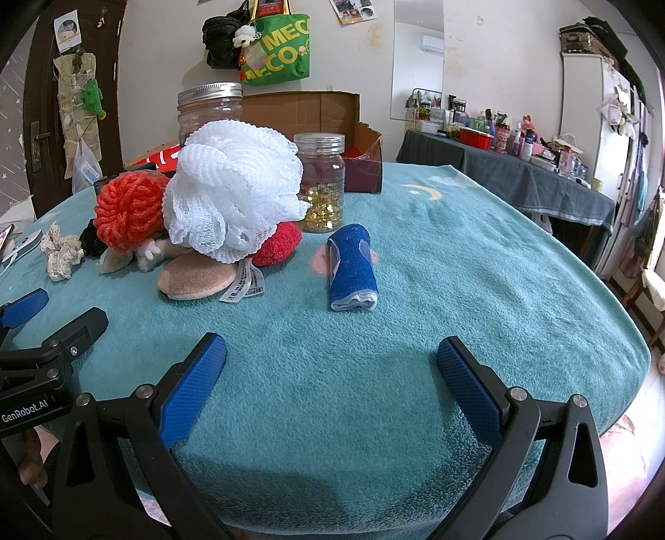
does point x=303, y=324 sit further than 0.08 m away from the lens yes
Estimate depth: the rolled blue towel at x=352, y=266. approx. 0.143 m
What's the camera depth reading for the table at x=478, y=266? approx. 0.171 m
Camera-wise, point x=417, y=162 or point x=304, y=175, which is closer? point x=304, y=175
